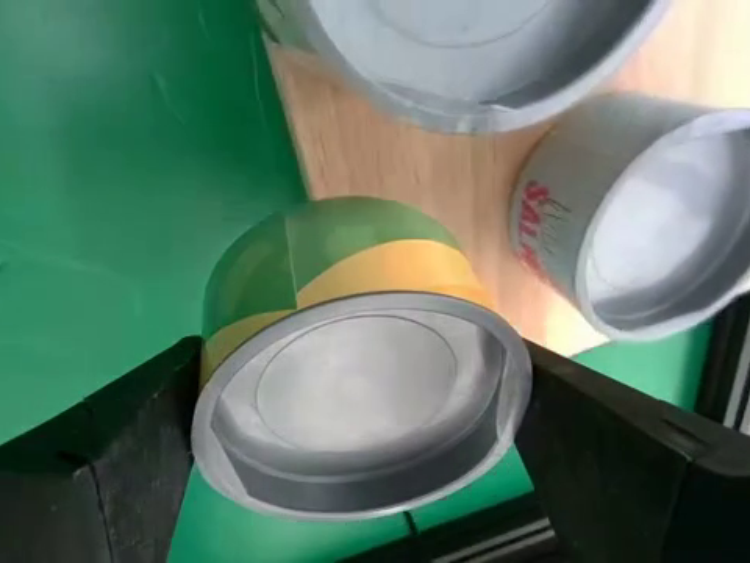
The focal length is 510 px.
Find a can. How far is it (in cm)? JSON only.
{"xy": [364, 368], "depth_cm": 9.5}
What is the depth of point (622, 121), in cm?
13.4
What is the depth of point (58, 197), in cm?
16.8
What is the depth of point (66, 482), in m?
0.055
